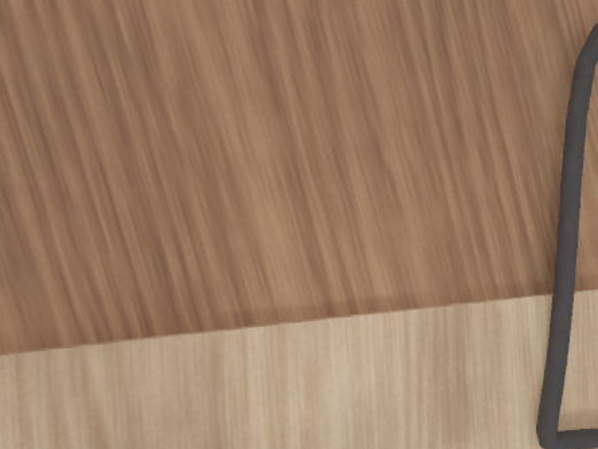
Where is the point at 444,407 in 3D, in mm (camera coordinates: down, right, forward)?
(35, 28, 144)

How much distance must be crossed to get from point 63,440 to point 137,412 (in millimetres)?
12

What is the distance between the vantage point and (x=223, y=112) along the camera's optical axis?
131 mm

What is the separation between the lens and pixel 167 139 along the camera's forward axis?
0.128 meters

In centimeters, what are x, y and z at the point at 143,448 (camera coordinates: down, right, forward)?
(3.6, -2.5, 12.2)

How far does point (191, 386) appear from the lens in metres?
0.125

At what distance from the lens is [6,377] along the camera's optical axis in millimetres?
115

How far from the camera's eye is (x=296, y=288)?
136mm

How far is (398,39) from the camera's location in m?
0.145

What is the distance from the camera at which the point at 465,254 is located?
0.150m

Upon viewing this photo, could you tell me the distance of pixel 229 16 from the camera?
0.434 feet

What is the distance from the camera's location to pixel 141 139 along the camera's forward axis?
126mm

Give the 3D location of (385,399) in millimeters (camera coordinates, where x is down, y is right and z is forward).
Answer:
(33, 16, 139)
